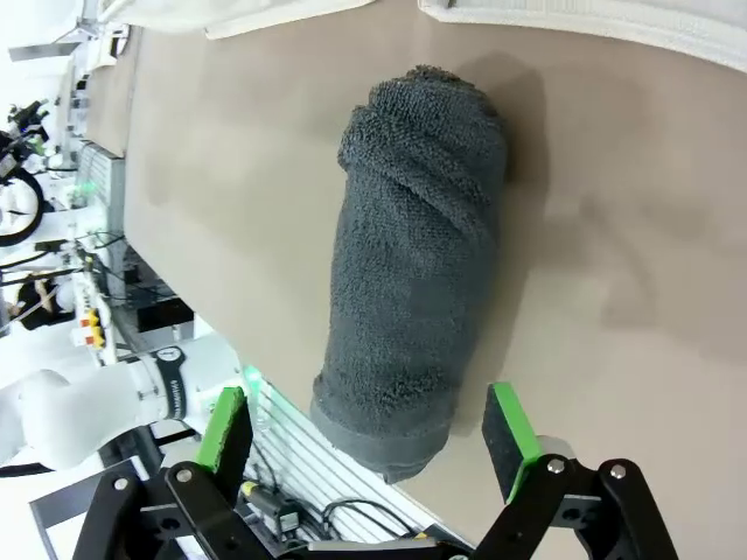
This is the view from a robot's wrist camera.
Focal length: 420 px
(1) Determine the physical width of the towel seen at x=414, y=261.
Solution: 7.6 centimeters
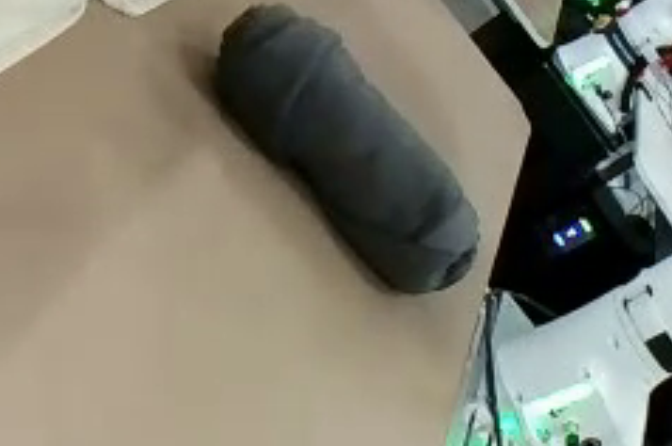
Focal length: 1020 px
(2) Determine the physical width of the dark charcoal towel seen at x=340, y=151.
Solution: 7.5 centimeters
